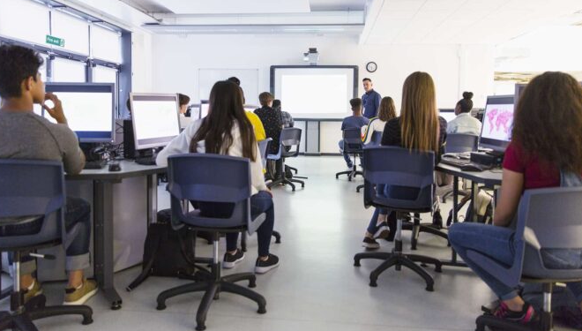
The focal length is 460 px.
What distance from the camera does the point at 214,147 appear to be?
241 cm

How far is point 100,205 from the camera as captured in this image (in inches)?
98.0

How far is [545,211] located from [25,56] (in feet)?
7.30

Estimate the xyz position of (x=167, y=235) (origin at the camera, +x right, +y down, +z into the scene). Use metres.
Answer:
(-0.75, 0.43, 2.84)

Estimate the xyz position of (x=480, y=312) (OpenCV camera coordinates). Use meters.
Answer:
(0.98, 0.76, 2.38)

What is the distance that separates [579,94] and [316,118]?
8644mm

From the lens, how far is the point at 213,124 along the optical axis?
2434 mm

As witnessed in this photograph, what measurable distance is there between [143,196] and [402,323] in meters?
1.82

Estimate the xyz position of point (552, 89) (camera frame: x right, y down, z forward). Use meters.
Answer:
(1.01, -0.29, 1.76)

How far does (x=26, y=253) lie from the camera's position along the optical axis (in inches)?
83.0

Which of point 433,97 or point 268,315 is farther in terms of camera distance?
point 433,97

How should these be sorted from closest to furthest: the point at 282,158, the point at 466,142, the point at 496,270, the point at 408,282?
1. the point at 496,270
2. the point at 408,282
3. the point at 466,142
4. the point at 282,158

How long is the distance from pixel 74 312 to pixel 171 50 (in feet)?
30.7

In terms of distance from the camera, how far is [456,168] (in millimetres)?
2718

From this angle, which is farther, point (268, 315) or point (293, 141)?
point (293, 141)

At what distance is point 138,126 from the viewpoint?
3002 millimetres

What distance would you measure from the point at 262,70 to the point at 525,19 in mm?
5438

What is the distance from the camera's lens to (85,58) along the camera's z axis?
882cm

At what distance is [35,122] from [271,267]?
1.63 m

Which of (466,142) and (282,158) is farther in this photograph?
(282,158)

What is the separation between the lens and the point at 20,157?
1.93 metres

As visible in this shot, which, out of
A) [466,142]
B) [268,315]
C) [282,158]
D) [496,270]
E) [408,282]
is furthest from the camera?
[282,158]

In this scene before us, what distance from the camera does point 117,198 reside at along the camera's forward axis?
2.86m
